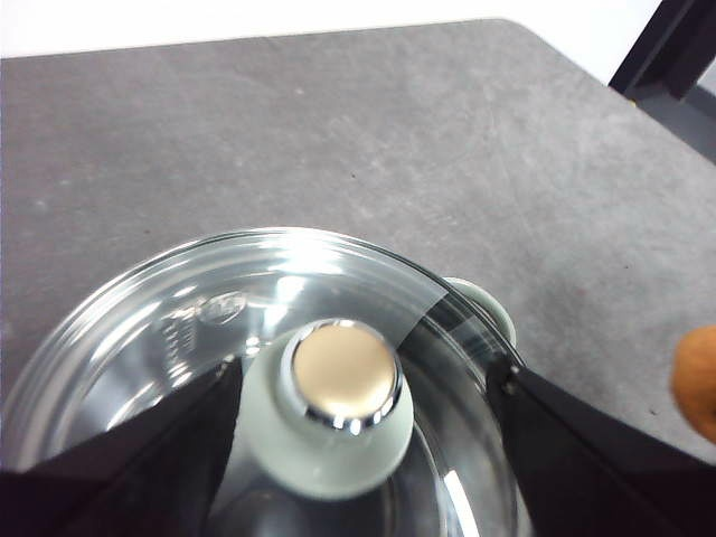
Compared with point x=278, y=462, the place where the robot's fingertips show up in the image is higher.
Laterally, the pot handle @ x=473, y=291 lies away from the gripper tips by 6.9 cm to the right.
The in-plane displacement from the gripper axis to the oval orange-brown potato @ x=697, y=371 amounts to 15.2 cm to the right and 5.4 cm down.
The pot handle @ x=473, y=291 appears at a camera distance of 32.6 cm.
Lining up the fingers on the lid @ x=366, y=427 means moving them 0.0 cm to the right and 4.2 cm down.
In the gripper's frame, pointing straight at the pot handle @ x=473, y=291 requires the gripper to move down.
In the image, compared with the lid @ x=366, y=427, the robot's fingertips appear higher.
